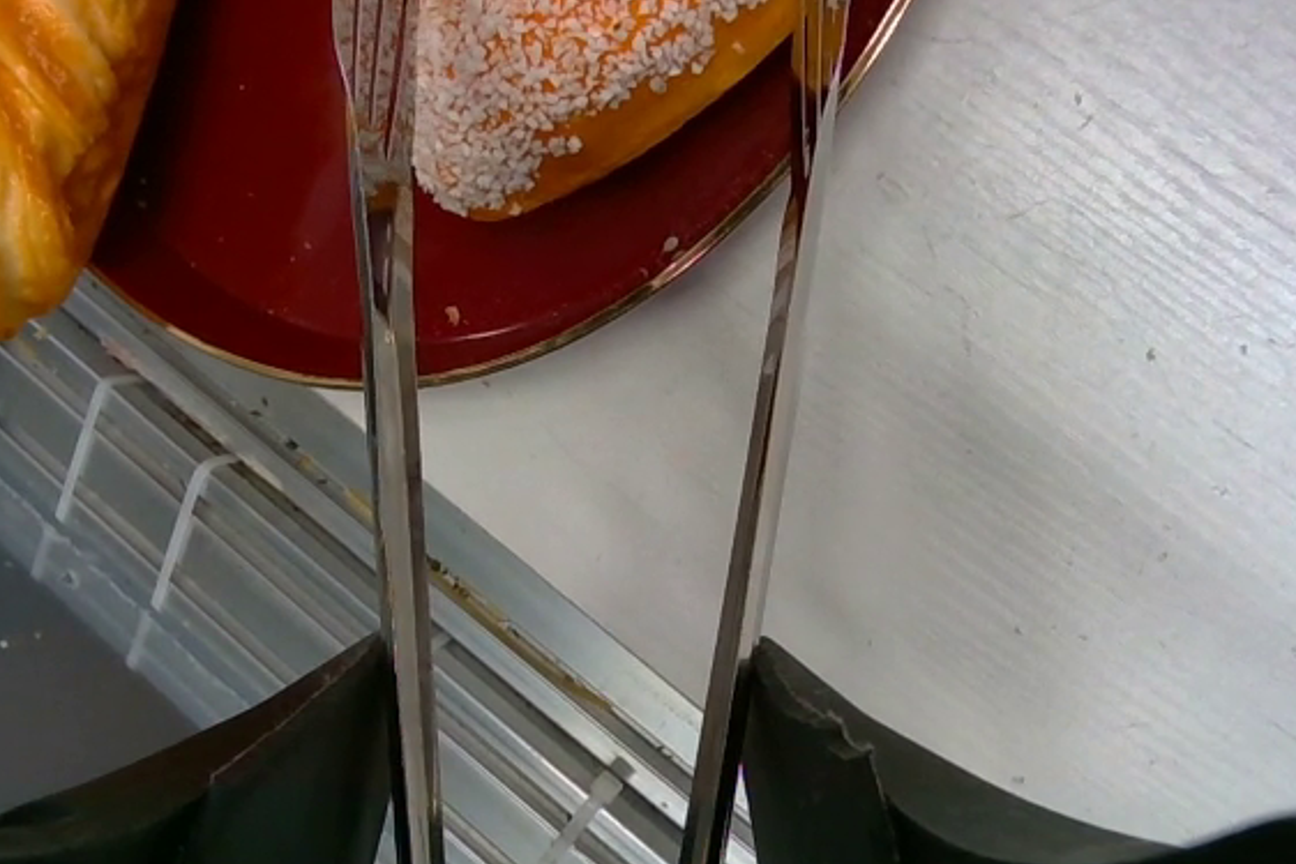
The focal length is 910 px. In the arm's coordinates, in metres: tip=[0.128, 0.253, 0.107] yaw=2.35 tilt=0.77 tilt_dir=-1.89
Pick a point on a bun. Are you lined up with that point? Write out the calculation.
Bun: at (5, 93)
Spot straight below the gripper: (733, 550)
Offset right in the image ≈ -0.171 m
Offset up in the image ≈ 0.111 m
Image right, in the arm's axes = (cos(yaw), sin(yaw)) = (cos(2.35), sin(2.35)) = (-0.703, 0.711)
Image up, in the arm's axes = (-sin(yaw), cos(yaw)) = (-0.711, -0.703)
Move = offset right · image right + offset up · image up = -0.171 · (-0.703, 0.711) + 0.111 · (-0.711, -0.703) = (0.041, -0.200) m
New position = tip + move = (0.128, 0.253) + (0.041, -0.200) = (0.169, 0.053) m
Length of the move = √(0.041² + (-0.200)²) = 0.204 m
Lined up (within 0.02 m)? 0.204 ≥ 0.02, so no
